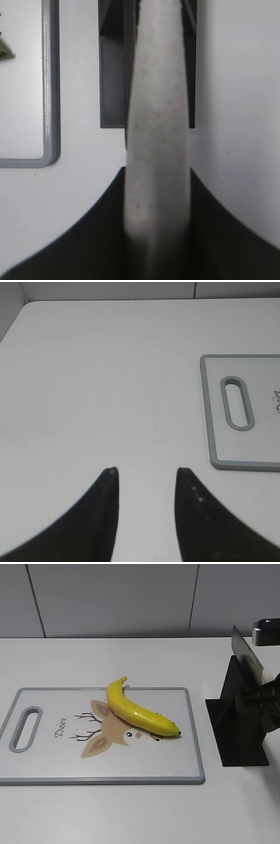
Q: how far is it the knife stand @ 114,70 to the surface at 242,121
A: 11.4 cm
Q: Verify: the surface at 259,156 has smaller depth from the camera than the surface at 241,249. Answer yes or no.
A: no
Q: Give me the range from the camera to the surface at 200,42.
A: 22.8 cm
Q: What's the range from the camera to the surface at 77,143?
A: 24.2 cm
